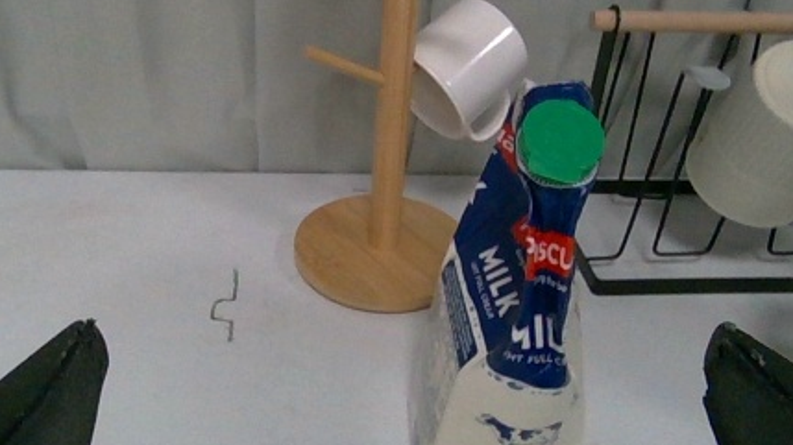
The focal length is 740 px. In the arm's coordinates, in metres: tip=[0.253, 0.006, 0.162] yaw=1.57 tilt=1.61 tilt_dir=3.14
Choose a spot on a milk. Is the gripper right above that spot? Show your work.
Milk: at (507, 348)
Spot straight below the gripper: below the image
Offset right in the image ≈ 0.068 m
Offset up in the image ≈ 0.140 m
Image right, in the arm's axes = (cos(yaw), sin(yaw)) = (cos(1.57), sin(1.57)) = (0.001, 1.000)
Image up, in the arm's axes = (-sin(yaw), cos(yaw)) = (-1.000, 0.001)
Move = offset right * image right + offset up * image up = 0.068 * (0.001, 1.000) + 0.140 * (-1.000, 0.001) = (-0.140, 0.068) m
New position = tip + move = (0.253, 0.006) + (-0.140, 0.068) = (0.113, 0.074) m
Length of the move = sqrt((-0.140)^2 + 0.068^2) = 0.156 m
Lined up (within 0.02 m)? 0.156 >= 0.02, so no
